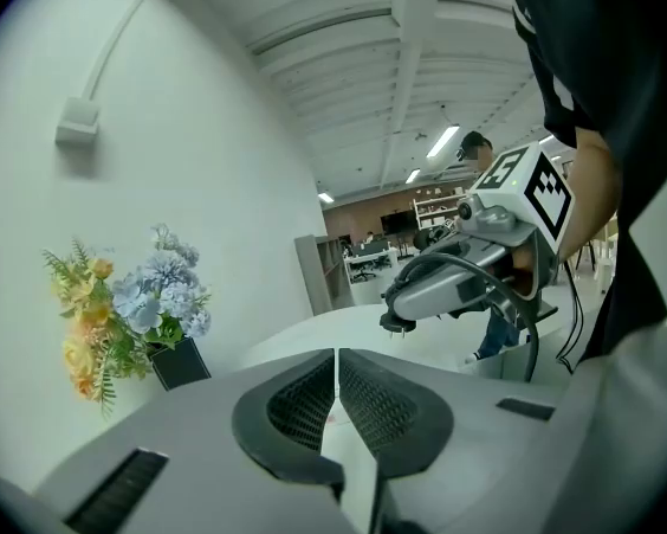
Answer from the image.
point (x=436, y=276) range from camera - 137 mm.
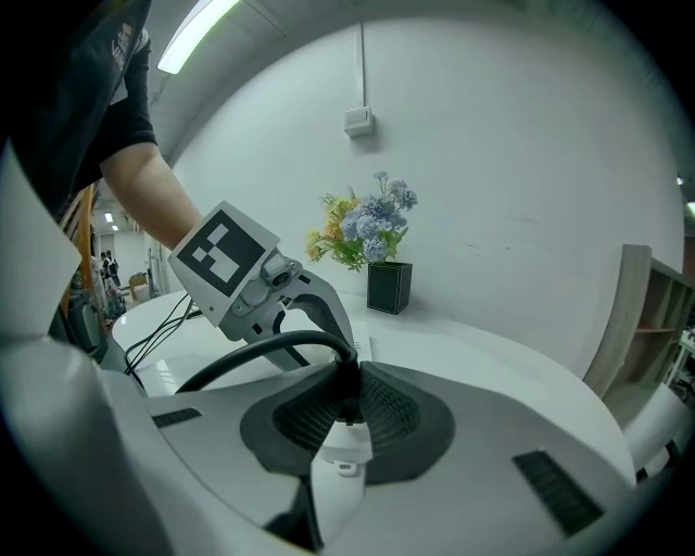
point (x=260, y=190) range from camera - 708 mm.
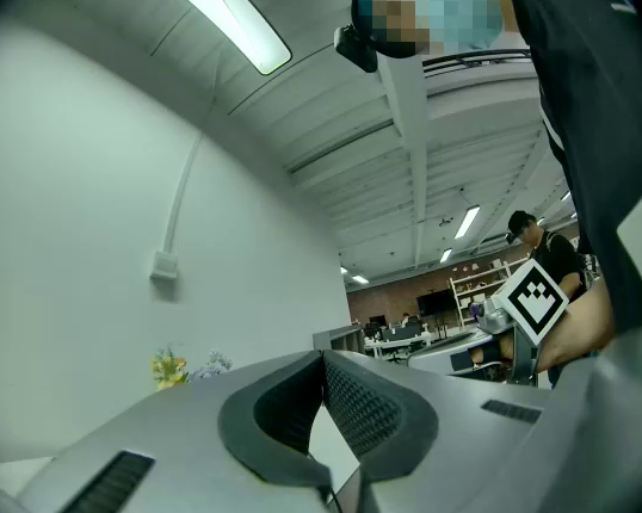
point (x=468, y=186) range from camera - 2683 mm.
